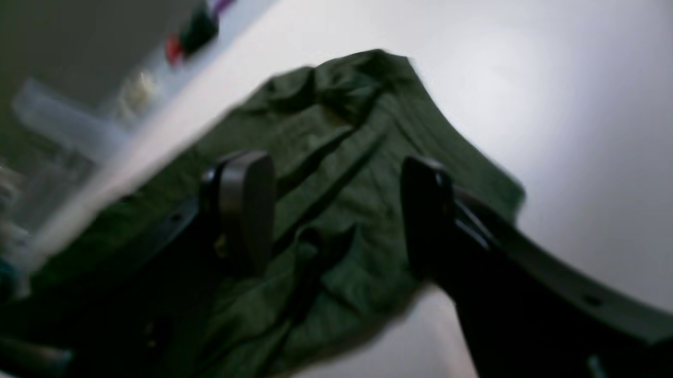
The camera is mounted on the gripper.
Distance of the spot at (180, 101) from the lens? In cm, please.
49.3 cm
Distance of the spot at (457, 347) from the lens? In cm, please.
16.8 cm
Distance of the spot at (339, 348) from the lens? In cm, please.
19.9 cm
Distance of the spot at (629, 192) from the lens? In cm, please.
16.1 cm
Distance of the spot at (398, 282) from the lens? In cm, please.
19.8 cm
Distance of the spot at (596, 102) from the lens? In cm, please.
19.0 cm
